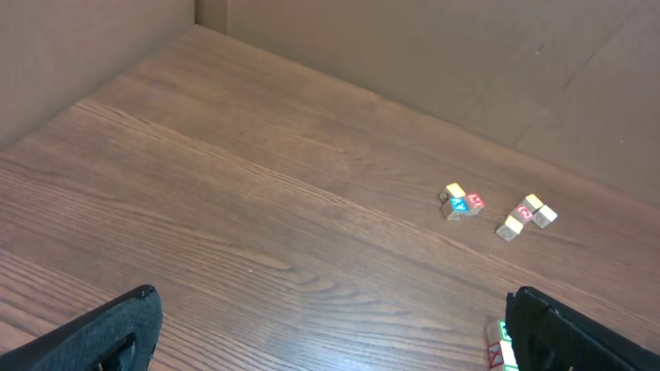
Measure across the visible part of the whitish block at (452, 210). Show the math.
Real span ≈ 4.8 cm
Edge pixels: (444, 215), (466, 202)
Span in the image = sqrt((466 - 444)^2 + (215 - 202)^2) = 26 px
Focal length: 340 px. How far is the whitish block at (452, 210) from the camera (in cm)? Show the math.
Distance from the camera = focal length * real span / span in the image = 340 * 4.8 / 26 = 62.8 cm
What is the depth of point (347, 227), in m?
0.56
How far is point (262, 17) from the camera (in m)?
0.83
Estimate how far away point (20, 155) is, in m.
0.48
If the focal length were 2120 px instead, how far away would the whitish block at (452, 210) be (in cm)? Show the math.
Distance from the camera = focal length * real span / span in the image = 2120 * 4.8 / 26 = 391.4 cm
